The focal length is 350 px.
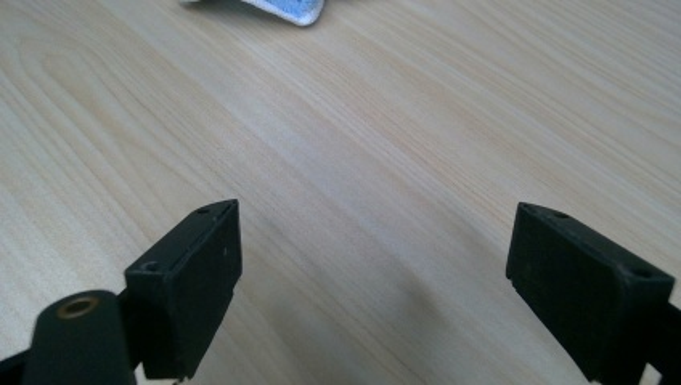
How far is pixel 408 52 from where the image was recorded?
179mm

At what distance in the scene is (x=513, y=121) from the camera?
16.8 cm

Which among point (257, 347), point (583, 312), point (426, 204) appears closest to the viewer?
point (583, 312)

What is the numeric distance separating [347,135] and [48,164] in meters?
0.115

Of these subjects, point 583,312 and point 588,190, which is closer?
point 583,312

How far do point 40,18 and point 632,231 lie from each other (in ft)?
0.913

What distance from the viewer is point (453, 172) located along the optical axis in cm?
15.1

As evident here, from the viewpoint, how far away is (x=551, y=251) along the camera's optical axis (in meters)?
0.073

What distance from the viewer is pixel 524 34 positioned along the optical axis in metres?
0.198

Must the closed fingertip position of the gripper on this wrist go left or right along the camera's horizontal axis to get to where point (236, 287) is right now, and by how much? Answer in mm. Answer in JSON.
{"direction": "left", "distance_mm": 44}

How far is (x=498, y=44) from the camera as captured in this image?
191 mm

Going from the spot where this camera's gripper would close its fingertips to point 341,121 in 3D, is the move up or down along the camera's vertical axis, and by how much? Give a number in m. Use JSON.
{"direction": "up", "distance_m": 0.038}

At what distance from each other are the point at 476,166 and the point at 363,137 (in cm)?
5.1

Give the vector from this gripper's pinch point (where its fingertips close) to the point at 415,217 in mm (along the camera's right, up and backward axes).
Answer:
(21, -3, -27)

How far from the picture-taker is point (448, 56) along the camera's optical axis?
181mm

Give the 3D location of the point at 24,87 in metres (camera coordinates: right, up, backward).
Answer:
(-0.128, 0.043, -0.141)

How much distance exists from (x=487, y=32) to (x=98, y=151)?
19.9cm

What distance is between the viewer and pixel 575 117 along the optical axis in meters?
0.175

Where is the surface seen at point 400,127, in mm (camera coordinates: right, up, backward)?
(27, 29, -157)

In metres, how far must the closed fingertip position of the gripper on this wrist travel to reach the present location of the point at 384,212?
0.027

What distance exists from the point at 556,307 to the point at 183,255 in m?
0.077

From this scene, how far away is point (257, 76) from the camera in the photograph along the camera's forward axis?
159 millimetres

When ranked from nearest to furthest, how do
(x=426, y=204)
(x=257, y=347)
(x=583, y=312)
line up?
(x=583, y=312)
(x=257, y=347)
(x=426, y=204)

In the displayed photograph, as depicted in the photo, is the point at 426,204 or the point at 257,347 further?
the point at 426,204

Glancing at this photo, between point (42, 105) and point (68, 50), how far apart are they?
0.098 feet

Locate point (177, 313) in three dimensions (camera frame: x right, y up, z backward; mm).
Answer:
(-30, -22, -63)

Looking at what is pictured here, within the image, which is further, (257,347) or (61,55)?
(61,55)
